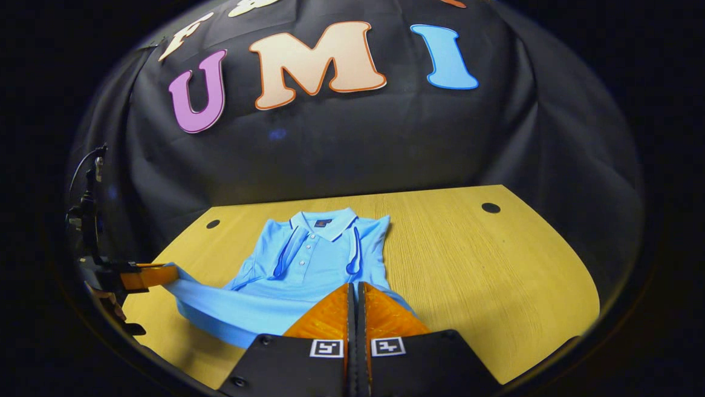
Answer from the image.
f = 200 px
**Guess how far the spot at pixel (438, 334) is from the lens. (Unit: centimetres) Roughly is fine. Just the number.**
6

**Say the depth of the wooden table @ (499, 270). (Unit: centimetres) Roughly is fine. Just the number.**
24

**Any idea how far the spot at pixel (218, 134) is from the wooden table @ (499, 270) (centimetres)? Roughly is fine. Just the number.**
78

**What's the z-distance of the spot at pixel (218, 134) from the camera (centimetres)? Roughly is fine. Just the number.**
45

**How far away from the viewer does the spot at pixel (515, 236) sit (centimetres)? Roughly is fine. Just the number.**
30

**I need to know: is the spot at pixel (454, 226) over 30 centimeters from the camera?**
yes

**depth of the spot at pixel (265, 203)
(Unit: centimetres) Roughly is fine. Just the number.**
60

